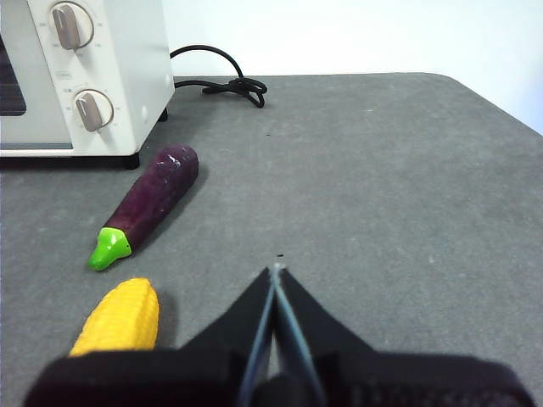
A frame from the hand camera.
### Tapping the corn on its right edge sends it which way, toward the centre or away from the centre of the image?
away from the centre

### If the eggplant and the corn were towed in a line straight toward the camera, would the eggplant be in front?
no

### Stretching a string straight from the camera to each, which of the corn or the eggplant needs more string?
the eggplant

